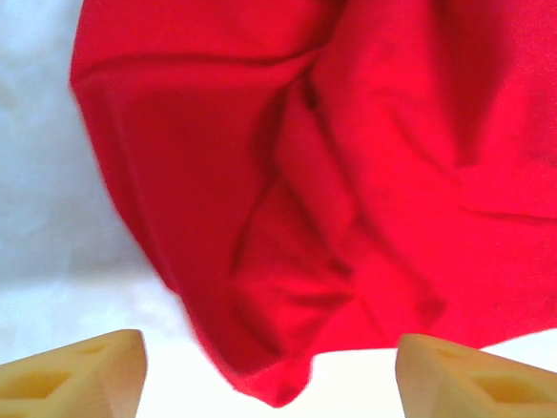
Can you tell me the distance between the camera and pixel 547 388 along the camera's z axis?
66 millimetres

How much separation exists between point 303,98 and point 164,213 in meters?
0.076

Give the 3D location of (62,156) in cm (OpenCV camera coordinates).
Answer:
(-8.7, -2.1, 14.9)

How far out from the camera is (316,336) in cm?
16.3

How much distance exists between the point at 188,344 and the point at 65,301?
0.053m

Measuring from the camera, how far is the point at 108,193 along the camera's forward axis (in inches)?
5.94

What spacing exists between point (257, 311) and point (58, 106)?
0.383ft

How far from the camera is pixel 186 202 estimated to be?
153 millimetres

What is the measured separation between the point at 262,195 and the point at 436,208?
0.081 m

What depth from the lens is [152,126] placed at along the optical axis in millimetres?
150

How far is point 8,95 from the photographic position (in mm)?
145

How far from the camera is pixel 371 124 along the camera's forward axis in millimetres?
160

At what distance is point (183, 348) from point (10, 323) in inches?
2.69

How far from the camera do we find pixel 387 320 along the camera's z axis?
0.172m

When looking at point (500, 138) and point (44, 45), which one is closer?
point (44, 45)

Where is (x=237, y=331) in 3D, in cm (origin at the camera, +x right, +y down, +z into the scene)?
(-1.7, 5.1, 15.5)

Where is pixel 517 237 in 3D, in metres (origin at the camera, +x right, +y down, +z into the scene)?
(0.118, 0.014, 0.186)

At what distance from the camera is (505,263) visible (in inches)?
7.31

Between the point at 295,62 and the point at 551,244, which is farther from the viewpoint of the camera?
the point at 551,244
